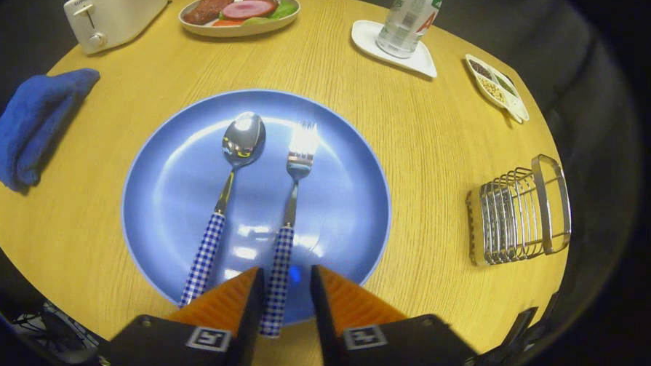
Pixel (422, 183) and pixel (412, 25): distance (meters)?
0.249m
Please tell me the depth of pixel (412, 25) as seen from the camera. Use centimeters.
24.4cm
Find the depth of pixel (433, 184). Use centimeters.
23.1cm
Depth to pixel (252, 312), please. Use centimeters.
9.5cm
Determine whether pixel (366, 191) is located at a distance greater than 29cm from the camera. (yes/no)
no
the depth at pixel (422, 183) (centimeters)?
22.8cm
